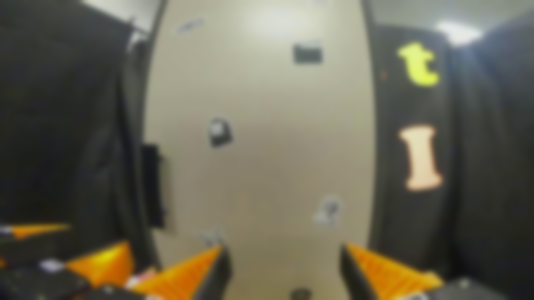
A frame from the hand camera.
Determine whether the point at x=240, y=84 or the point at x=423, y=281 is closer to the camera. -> the point at x=423, y=281
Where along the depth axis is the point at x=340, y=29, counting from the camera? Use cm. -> 30.0 cm
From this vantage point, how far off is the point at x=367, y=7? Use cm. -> 28.7 cm
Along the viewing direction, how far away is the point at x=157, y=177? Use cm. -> 32.3 cm
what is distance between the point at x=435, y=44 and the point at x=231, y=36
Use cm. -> 112.7 cm
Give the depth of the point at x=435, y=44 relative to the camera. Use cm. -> 83.8 cm
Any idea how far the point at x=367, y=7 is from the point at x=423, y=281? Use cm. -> 41.1 cm
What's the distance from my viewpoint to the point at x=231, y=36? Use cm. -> 32.5 cm
